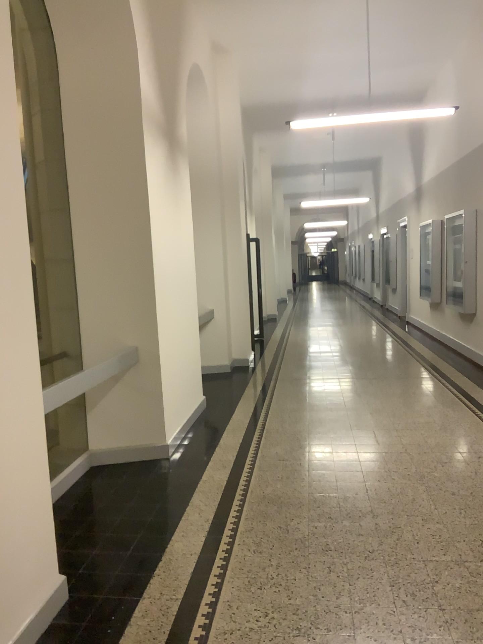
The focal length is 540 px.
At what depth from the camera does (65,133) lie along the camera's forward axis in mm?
4223

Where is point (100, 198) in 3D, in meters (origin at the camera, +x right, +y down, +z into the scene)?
(-1.11, -0.93, 4.28)

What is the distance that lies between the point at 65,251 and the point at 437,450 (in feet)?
11.1

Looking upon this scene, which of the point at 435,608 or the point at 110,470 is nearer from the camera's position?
the point at 435,608

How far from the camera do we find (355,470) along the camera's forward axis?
13.1ft

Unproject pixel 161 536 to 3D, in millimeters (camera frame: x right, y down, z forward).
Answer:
(-470, 1307, 3178)

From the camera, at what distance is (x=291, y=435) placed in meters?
4.84

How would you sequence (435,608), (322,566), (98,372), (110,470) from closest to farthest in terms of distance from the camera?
(435,608) < (322,566) < (98,372) < (110,470)

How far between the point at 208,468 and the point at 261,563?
4.63 ft

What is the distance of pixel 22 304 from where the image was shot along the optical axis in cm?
239

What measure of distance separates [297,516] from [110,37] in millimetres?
3719

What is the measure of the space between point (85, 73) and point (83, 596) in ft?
11.9

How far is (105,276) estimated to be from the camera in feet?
14.2

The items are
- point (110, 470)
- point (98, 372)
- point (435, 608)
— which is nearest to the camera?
point (435, 608)

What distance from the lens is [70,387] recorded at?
340 cm

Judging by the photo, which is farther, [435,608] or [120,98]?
[120,98]

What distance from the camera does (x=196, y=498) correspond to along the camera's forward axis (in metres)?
3.68

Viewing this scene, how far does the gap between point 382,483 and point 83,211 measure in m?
3.05

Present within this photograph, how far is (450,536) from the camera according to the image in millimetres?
3025

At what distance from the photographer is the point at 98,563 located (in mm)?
2900

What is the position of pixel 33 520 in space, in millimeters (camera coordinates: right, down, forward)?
(-920, 911, 2379)

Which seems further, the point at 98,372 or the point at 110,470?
the point at 110,470

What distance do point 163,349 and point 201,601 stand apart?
8.06 ft
